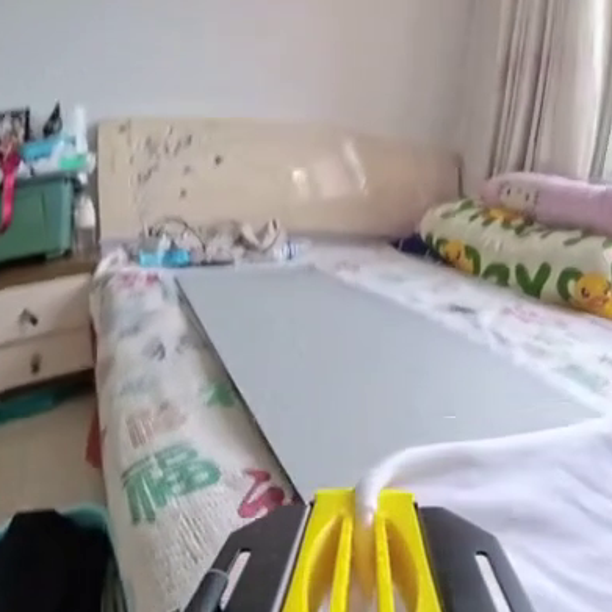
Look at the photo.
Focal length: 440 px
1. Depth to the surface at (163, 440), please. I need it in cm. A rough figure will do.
64 cm
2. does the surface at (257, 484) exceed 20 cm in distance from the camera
Yep
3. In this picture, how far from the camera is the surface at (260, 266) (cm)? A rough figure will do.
230 cm
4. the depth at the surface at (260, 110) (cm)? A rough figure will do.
317 cm
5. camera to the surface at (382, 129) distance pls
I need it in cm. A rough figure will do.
355 cm
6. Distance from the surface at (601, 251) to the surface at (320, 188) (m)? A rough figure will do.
2.07 m
